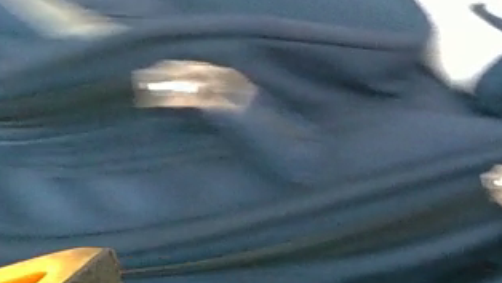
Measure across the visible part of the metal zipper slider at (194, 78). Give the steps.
Actual size ≈ 1.0 cm
Edges: (194, 108), (195, 61)
Size in the image = √((195 − 194)² + (108 − 61)²) = 47 px
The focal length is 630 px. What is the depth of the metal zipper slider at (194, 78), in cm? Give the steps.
Distance = focal length × actual size / size in the image = 630 × 1.0 / 47 = 13.4 cm
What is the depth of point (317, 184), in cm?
15.0
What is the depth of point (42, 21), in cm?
12.7
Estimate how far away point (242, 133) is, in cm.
14.2
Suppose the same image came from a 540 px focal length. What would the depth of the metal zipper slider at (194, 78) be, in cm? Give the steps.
Distance = focal length × actual size / size in the image = 540 × 1.0 / 47 = 11.5 cm
